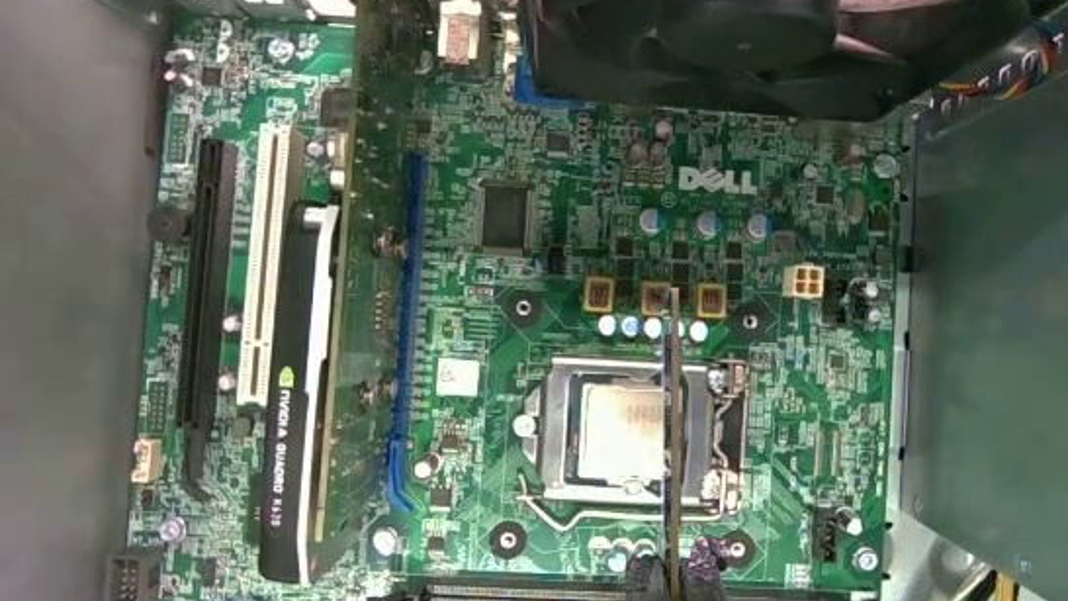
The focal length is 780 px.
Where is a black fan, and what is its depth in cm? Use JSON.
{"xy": [650, 8], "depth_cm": 16.4}
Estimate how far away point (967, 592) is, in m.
0.25
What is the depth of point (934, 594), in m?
0.27
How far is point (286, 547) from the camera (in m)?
0.18
